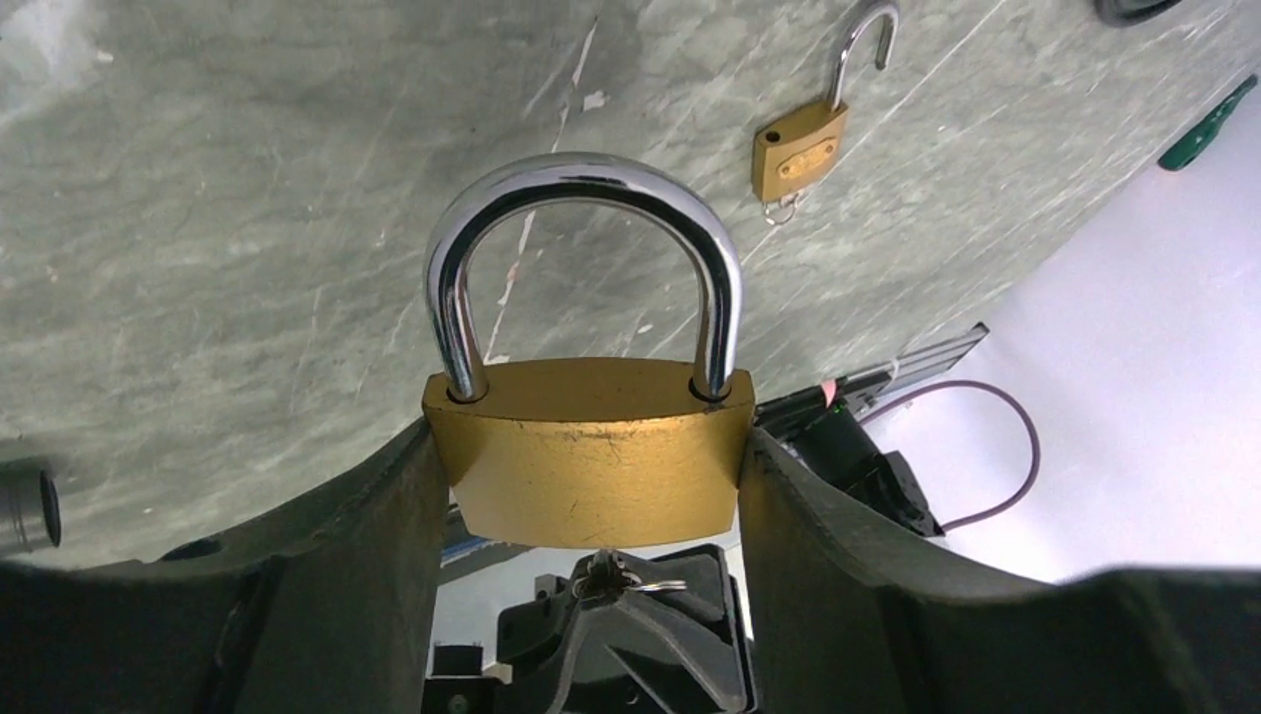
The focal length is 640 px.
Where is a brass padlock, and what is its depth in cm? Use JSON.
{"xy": [592, 442], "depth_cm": 11.9}
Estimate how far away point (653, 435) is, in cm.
12.0
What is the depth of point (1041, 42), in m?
0.291
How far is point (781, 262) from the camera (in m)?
0.333
